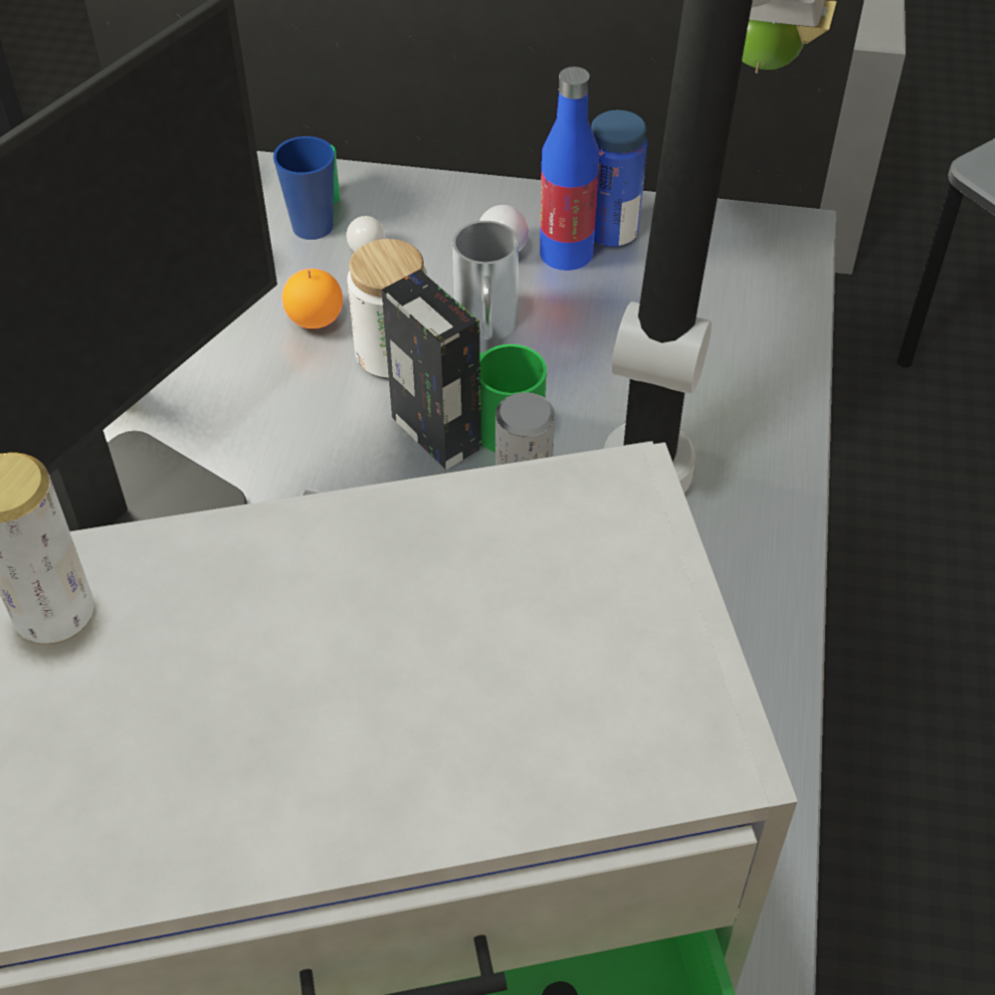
What distance is the spot at pixel x=372, y=503 from the camera at? Answer: approx. 1.03 metres
Find the depth of the cup at x=306, y=184. Answer: approx. 1.59 metres
Measure how far the jar at x=619, y=176 and the spot at pixel x=488, y=398 are from each other. Answer: approx. 0.33 metres
depth from camera for the spot at pixel x=488, y=398 Answer: approx. 1.41 metres
Estimate how far from the lens the mug at x=488, y=280 is. Answer: approx. 1.48 metres
Please identify which of the ball at x=364, y=232 and the spot at pixel x=641, y=345 is nearest the camera. Answer: the spot at pixel x=641, y=345
Tell me the distance from the viewpoint to the jar at x=619, y=176. Answer: approx. 1.57 metres
How far does the spot at pixel x=323, y=94 lie from the point of view of this shot? Answer: approx. 2.02 metres
